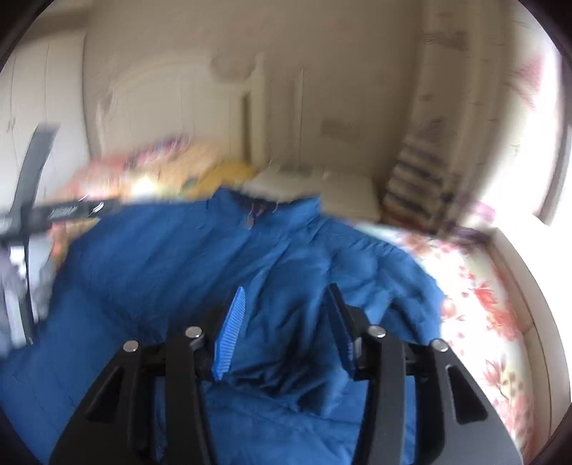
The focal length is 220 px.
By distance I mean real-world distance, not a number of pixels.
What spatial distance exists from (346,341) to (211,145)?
1214 mm

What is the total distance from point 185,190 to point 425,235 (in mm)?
891

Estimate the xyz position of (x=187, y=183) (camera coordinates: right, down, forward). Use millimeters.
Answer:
(-428, -229, 878)

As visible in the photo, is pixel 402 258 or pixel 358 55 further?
pixel 358 55

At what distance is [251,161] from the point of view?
1.11 meters

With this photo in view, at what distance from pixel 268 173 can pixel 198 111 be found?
0.57 m

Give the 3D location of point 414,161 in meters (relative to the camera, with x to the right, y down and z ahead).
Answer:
(0.447, -0.258, 0.638)

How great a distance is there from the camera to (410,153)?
0.65 meters

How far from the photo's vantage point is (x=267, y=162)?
1.11 metres

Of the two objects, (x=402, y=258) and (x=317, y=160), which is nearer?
(x=402, y=258)

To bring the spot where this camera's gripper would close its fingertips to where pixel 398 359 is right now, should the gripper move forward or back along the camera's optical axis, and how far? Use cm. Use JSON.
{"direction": "back", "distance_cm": 7.3}

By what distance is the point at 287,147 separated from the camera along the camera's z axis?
106.5cm

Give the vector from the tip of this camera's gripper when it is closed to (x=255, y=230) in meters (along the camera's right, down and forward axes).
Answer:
(-0.043, -0.045, 0.181)

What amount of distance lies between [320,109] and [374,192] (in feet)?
1.53

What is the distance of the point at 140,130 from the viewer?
1.17 meters

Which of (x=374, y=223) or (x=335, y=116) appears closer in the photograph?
(x=374, y=223)

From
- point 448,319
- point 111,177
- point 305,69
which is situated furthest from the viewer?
point 305,69

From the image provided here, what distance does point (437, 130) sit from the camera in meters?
0.54

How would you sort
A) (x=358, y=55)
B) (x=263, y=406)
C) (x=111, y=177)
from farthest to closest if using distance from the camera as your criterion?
(x=358, y=55)
(x=111, y=177)
(x=263, y=406)

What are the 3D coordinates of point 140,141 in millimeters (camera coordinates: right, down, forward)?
(-1028, -670, 1217)

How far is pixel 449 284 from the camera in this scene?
0.26 meters

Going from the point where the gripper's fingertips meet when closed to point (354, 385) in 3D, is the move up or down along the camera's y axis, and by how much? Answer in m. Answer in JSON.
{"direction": "down", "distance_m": 0.083}

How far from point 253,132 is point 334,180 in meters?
0.47

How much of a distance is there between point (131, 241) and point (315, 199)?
279 mm

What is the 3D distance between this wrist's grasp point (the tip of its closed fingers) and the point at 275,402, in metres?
0.09

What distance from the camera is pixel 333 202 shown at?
763 mm

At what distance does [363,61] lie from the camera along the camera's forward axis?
2.348 feet
